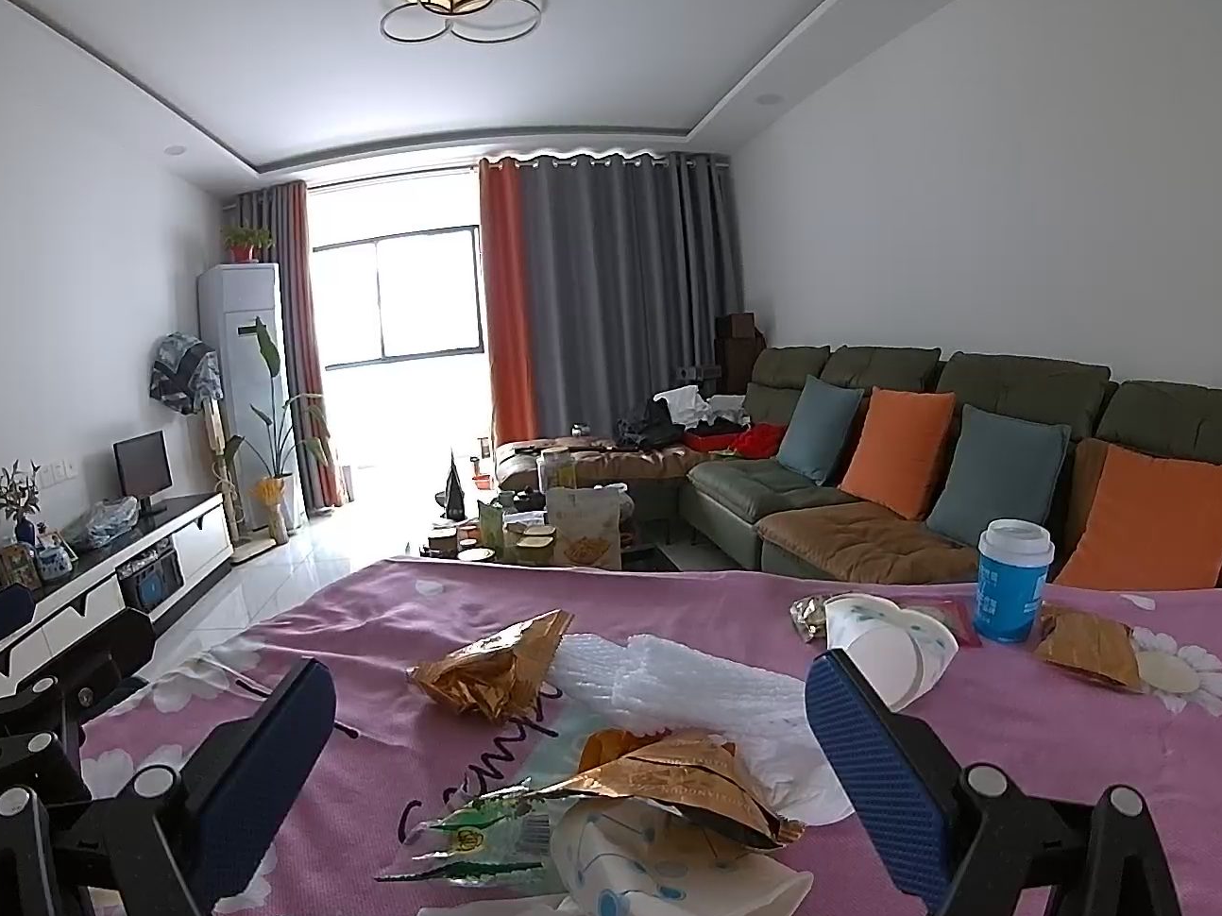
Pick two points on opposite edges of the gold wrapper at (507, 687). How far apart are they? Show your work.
Physical span ≈ 4.6 cm
Edges: (487, 636), (519, 715)
Apparent span = sqrt((519 - 487)^2 + (715 - 636)^2) = 85 px
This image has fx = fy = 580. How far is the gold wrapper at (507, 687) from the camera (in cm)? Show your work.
Distance = focal length * physical span / apparent span = 580 * 4.6 / 85 = 31.4 cm
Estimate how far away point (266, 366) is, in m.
2.98
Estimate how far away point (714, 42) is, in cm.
195.5
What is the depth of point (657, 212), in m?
3.40
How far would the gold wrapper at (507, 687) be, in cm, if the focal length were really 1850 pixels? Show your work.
Distance = focal length * physical span / apparent span = 1850 * 4.6 / 85 = 100.1 cm
